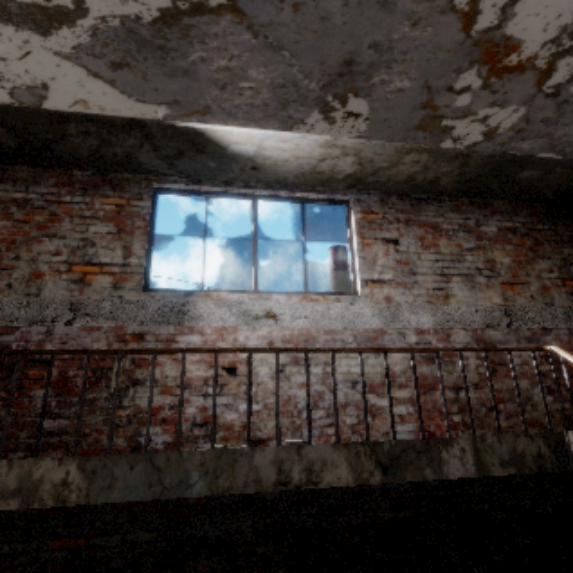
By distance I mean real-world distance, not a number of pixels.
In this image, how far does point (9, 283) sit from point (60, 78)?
4.42 metres

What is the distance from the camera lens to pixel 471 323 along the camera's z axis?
746cm

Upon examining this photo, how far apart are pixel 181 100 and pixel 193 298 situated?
4212 millimetres

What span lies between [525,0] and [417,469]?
3.98 meters

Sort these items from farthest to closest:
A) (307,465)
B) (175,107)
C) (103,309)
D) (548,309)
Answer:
(548,309)
(103,309)
(307,465)
(175,107)

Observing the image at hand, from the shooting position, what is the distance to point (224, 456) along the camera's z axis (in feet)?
16.0

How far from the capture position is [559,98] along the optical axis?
286cm

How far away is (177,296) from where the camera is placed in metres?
6.87

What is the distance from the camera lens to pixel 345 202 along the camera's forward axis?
308 inches

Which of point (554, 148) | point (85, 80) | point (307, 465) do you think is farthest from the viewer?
point (307, 465)

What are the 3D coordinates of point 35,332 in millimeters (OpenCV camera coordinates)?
(-2585, 412, 6482)

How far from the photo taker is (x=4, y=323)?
646 cm

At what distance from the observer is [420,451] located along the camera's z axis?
17.0 feet

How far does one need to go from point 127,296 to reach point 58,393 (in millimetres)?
1158

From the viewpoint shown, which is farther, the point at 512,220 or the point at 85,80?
the point at 512,220

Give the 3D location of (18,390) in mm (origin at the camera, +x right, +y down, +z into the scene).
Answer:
(-2617, 955, 6293)

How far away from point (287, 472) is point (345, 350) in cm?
112

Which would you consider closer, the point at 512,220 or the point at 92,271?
the point at 92,271

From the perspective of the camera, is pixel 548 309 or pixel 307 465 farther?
pixel 548 309

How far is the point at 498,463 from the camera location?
5270 mm

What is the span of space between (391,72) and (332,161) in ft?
14.5

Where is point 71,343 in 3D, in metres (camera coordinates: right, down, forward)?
(-2.23, 0.53, 6.51)

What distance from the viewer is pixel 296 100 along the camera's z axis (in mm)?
2854
